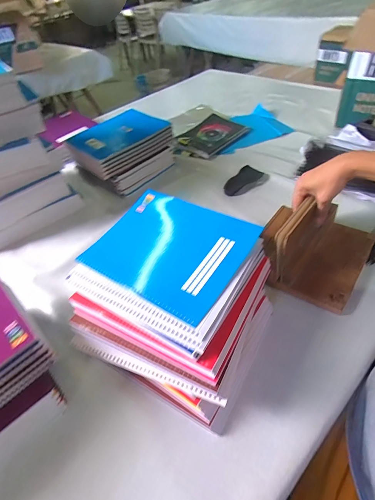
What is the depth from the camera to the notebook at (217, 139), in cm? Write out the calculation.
Edge pixels: (177, 149), (250, 129)
Real span parallel to the image plane ≈ 25.4 cm
Span in pixels = √((250 − 177)² + (149 − 129)²) = 76 px
Focal length ≈ 290 px
Distance = focal length × real span / span in pixels = 290 × 25.4 / 76 = 96.9 cm
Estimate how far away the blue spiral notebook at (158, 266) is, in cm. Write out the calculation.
Edge pixels: (116, 223), (227, 285)
Real span parallel to the image plane ≈ 21.0 cm
Span in pixels = √((227 − 116)² + (285 − 223)²) = 127 px
Distance = focal length × real span / span in pixels = 290 × 21.0 / 127 = 48.0 cm
